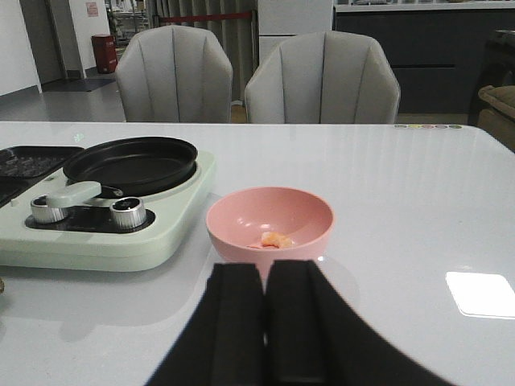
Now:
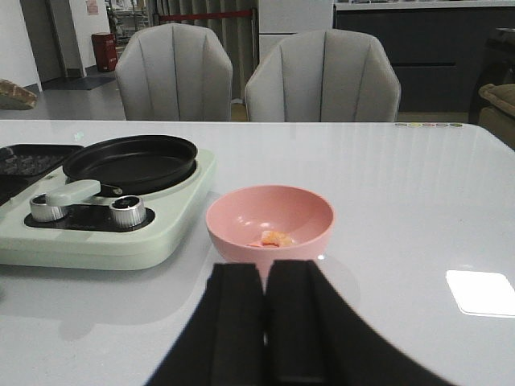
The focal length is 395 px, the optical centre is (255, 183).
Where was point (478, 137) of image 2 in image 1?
[477, 138]
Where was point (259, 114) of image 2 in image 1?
[259, 116]
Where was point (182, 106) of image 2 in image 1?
[182, 108]
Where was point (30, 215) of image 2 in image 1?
[31, 217]
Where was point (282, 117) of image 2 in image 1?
[281, 119]
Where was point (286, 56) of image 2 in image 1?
[285, 58]
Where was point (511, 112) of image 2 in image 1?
[510, 114]
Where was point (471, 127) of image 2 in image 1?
[470, 129]
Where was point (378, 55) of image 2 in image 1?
[378, 57]
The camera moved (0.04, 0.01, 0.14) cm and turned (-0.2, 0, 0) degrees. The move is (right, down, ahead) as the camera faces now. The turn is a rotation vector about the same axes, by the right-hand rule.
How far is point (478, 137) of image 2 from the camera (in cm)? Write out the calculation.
Same point in image 1: (477, 138)
Lens distortion: small
Corrected for the turn = (477, 138) rotated by (0.2, 0, 0) degrees = (477, 137)
Shift in x = 477 - 478 = -1 px, too small to triangulate
Estimated depth ≈ 77.1 cm
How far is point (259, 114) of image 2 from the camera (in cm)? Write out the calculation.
Same point in image 1: (259, 116)
Lens distortion: small
Corrected for the turn = (259, 116) rotated by (0.2, 0, 0) degrees = (259, 115)
Shift in y = 115 - 114 = 1 px, too small to triangulate
Estimated depth ≈ 127.4 cm
